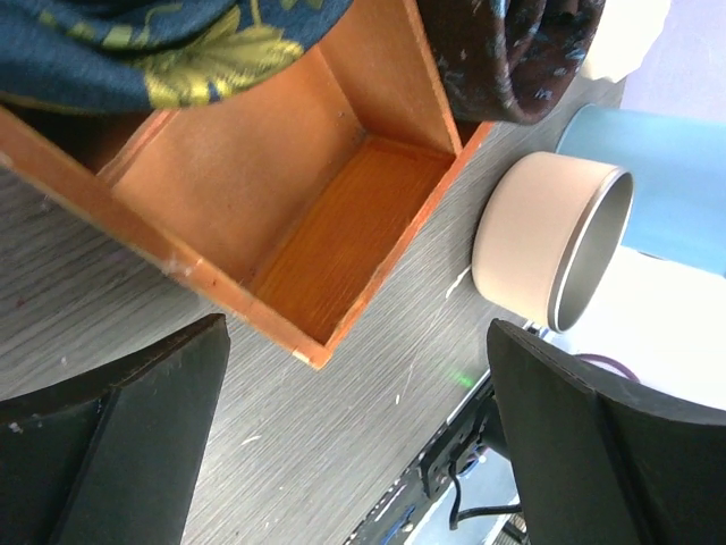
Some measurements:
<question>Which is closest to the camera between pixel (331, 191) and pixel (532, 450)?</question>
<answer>The closer one is pixel (532, 450).</answer>
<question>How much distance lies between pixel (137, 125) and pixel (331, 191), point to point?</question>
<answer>It's about 9.8 cm.</answer>
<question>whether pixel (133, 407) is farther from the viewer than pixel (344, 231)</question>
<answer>no</answer>
